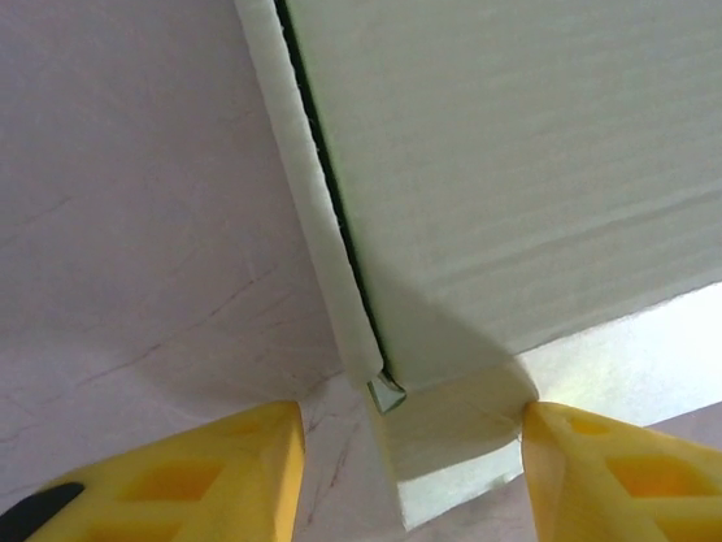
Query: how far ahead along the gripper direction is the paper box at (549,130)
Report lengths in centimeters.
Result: roughly 1.1 centimetres
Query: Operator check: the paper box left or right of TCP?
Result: right
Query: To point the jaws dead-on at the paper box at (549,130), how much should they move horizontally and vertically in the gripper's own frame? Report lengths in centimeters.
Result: right: 2.2 centimetres, up: 5.2 centimetres
